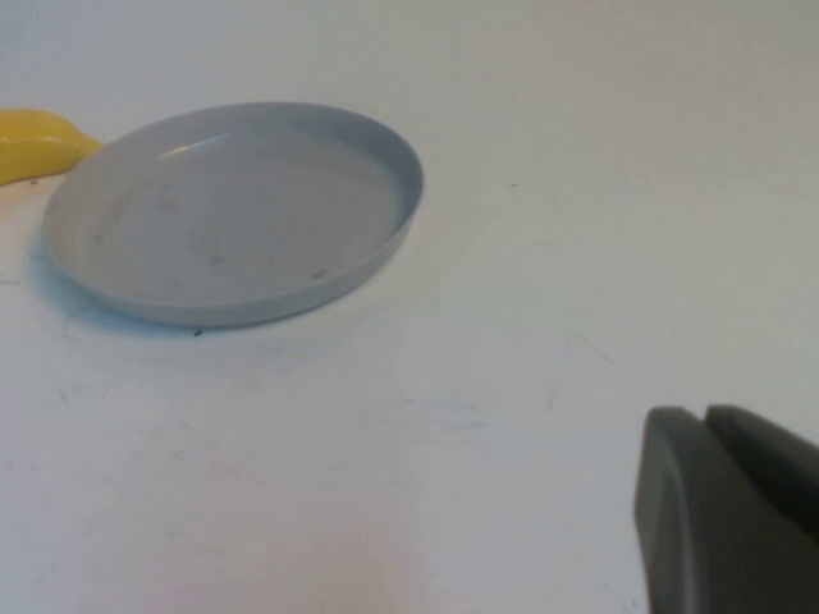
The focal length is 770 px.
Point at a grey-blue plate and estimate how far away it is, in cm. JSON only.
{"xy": [232, 211], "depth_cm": 42.1}
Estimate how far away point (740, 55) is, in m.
0.57
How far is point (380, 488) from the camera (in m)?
0.29
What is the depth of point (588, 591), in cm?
25.4
